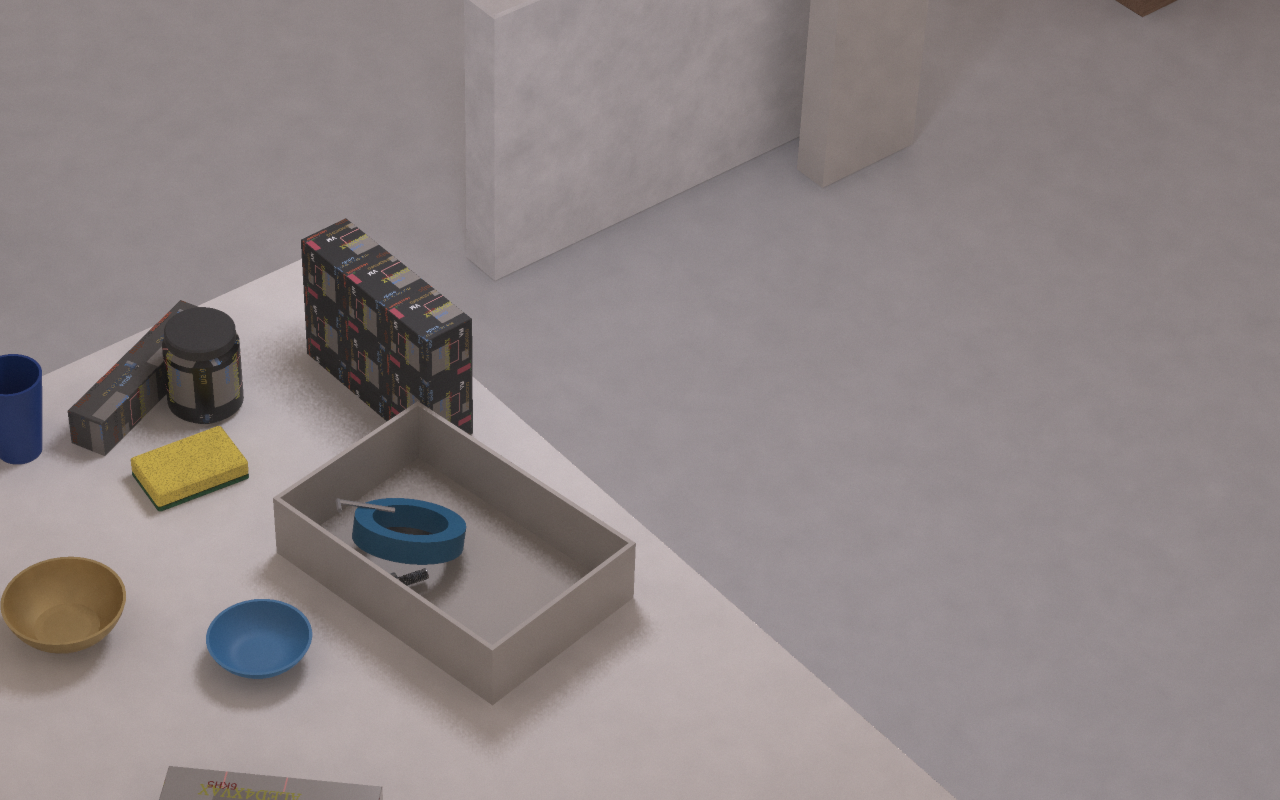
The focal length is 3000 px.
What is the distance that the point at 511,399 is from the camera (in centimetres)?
409.3

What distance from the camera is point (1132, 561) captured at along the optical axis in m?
3.89

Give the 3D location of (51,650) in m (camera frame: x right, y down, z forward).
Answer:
(-0.559, 0.238, 2.852)

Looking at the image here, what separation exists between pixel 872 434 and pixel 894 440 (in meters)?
0.03

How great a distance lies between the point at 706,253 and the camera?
14.257 feet

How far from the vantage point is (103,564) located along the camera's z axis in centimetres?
292.2

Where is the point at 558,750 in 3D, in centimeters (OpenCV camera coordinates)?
(-7.6, 32.8, 281.3)

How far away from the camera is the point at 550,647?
2.89m

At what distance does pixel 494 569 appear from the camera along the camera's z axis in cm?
298.7

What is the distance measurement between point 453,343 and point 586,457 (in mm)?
987

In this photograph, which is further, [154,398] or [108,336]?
[108,336]

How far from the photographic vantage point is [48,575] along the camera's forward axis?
2.93 metres

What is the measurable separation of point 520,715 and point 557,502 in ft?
0.77

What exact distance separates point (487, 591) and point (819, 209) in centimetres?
159.7

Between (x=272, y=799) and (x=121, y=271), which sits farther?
(x=121, y=271)

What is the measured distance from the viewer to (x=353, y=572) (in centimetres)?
291.3

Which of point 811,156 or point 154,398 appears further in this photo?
point 811,156
